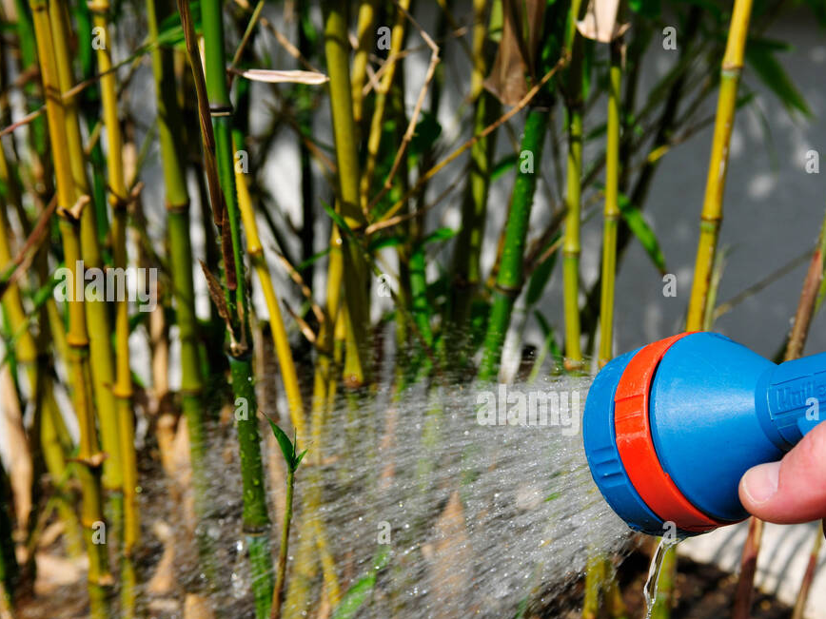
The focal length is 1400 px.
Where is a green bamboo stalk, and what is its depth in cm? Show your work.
Location: (610, 209)
Edges: (602, 365), (618, 38)
Apparent size = √((618 - 602)² + (365 - 38)²) = 327 px
Actual size ≈ 14.7 cm
Distance from the camera = focal length · actual size / apparent size = 1400 · 14.7 / 327 = 62.9 cm
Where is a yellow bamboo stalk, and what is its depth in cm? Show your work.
Location: (271, 304)
Edges: (236, 168), (304, 438)
Apparent size = √((304 - 236)² + (438 - 168)²) = 278 px
Actual size ≈ 12.2 cm
Distance from the camera = focal length · actual size / apparent size = 1400 · 12.2 / 278 = 61.4 cm
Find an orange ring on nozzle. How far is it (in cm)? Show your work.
Location: (643, 443)
Edges: (631, 358), (680, 530)
Apparent size = √((680 - 631)² + (530 - 358)²) = 179 px
Actual size ≈ 6.4 cm
Distance from the camera = focal length · actual size / apparent size = 1400 · 6.4 / 179 = 50.1 cm
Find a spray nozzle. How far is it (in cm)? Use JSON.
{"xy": [721, 418], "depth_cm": 49.4}
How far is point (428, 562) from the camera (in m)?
0.662
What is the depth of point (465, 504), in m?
0.652
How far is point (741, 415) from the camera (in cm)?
49.4
